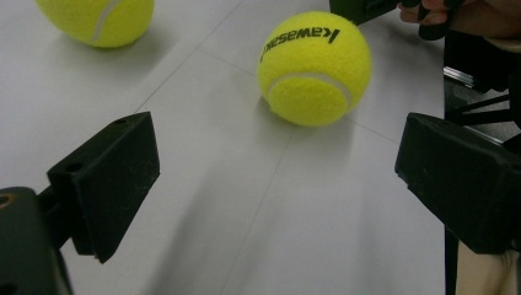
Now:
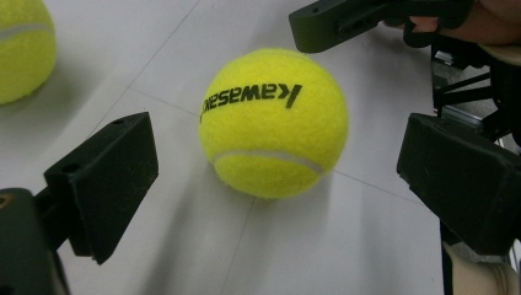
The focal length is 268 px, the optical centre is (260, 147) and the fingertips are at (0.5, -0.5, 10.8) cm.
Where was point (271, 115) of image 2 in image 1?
[317, 47]
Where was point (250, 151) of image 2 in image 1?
[300, 73]
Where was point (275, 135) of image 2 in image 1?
[320, 61]
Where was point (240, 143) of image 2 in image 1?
[293, 67]
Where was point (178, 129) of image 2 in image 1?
[234, 80]
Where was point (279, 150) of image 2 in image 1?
[321, 72]
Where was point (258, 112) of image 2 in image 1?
[308, 45]
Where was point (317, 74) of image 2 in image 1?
[350, 25]
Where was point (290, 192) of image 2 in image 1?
[325, 115]
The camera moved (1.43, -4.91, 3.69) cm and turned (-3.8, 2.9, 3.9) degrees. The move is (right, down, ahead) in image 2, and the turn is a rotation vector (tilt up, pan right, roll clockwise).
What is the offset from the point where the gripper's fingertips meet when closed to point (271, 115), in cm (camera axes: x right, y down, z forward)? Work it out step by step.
Match in image 1: (317, 47)
Lens distortion: small
Without the rotation = (317, 47) rotated by (3.8, -2.9, -3.9) degrees = (297, 24)
Parallax in y = 24 − 115 = -91 px
Pixels from centre = 24 − 147 = -123 px
Depth = (focal length × move down − pixels from centre × move ahead) / parallax = (268 × (-4.91) − (-123) × 3.69) / (-91) = (-1315.88 − (-453.87)) / (-91) = -862.01 / (-91) = 9.5 cm
Right of the camera = (x − centre x) × depth / focal length = (271 − 260) × 9.5 / 268 = 0.4 cm
Down from the camera = (y − centre y) × depth / focal length = (115 − 147) × 9.5 / 268 = -1.1 cm
Offset = (right, down, depth) − fingertips = (0.4, -1.1, 9.5) − (0.5, -0.5, 10.8) = (-0.1, -0.6, -1.3) cm
Between the fingers? maybe
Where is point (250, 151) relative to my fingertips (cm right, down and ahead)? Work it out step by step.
Match in image 1: (300, 73)
Lens distortion: small
Without the rotation = (300, 73) rotated by (3.8, -2.9, -3.9) degrees = (281, 52)
Parallax in y = 52 − 151 = -99 px
Pixels from centre = 52 − 147 = -95 px
Depth = (focal length × move down − pixels from centre × move ahead) / parallax = (268 × (-4.91) − (-95) × 3.69) / (-99) = (-1315.88 − (-350.55)) / (-99) = -965.33 / (-99) = 9.8 cm
Right of the camera = (x − centre x) × depth / focal length = (250 − 260) × 9.8 / 268 = -0.4 cm
Down from the camera = (y − centre y) × depth / focal length = (151 − 147) × 9.8 / 268 = 0.1 cm
Offset = (right, down, depth) − fingertips = (-0.4, 0.1, 9.8) − (0.5, -0.5, 10.8) = (-0.9, 0.6, -1.0) cm
Between the fingers? yes
